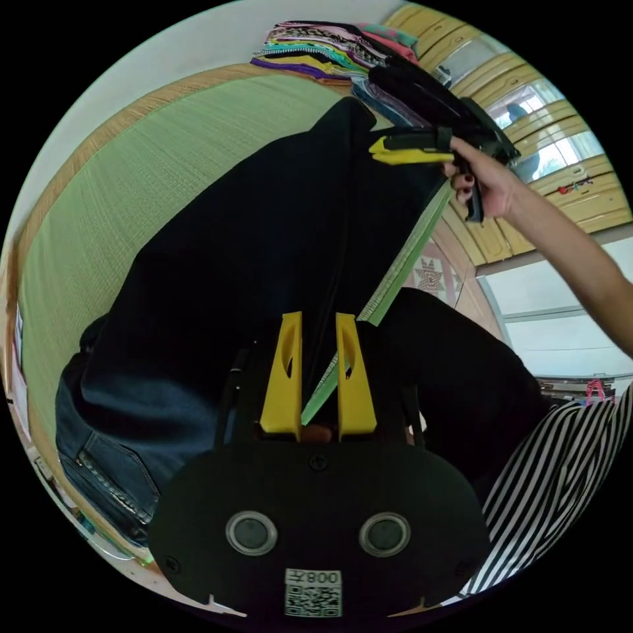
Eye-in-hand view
Estimate depth: the spot at (x=223, y=182). 13.2 cm
Distance to the spot at (x=214, y=196) exceeds distance to the spot at (x=368, y=475) by how much? 8.9 cm
the spot at (x=243, y=467) further from lens than the spot at (x=210, y=221)
(Y/N) N
Please report the distance between the lens and the spot at (x=248, y=194). 14.2 cm
